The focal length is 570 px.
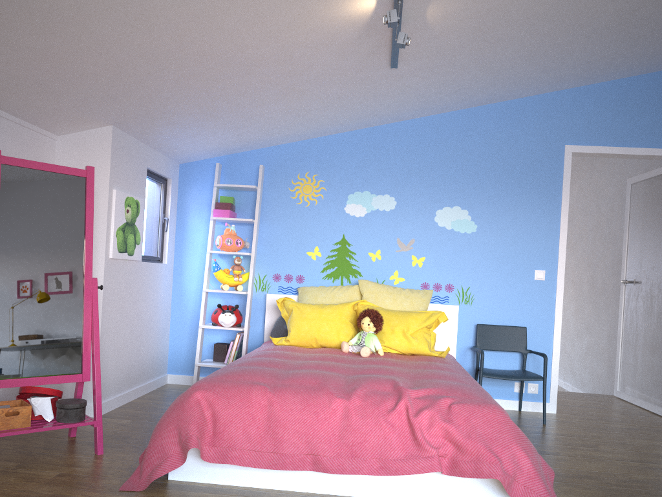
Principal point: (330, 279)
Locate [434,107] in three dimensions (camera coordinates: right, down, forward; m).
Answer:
(0.80, -1.33, 4.42)

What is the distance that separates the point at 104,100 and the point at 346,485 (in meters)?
2.42

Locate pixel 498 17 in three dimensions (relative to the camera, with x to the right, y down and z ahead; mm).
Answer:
(873, -1369, 2992)

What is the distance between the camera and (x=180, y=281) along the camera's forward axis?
4.81 m

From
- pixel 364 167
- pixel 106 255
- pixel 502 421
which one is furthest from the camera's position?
pixel 364 167

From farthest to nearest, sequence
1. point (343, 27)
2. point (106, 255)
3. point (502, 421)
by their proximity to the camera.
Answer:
point (106, 255) > point (343, 27) > point (502, 421)

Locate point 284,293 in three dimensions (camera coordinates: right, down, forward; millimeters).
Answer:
(-382, 111, 4733)

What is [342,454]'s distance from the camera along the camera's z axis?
2485 millimetres

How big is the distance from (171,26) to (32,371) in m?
1.77

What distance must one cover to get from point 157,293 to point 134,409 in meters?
0.99

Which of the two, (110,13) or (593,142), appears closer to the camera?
(110,13)

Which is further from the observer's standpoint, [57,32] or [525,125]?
[525,125]

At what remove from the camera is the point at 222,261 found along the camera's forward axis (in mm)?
4779

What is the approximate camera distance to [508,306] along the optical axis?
458 cm

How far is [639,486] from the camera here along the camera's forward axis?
292 centimetres

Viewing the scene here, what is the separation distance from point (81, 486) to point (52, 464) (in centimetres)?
35

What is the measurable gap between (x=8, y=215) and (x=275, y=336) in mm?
2069

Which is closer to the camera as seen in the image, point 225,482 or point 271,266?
point 225,482

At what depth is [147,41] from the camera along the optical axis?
2.60 meters

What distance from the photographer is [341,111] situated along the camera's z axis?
4134 millimetres

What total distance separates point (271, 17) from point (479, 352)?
2.74 metres

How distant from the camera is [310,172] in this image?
4.72 meters

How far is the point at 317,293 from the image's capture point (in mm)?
4443
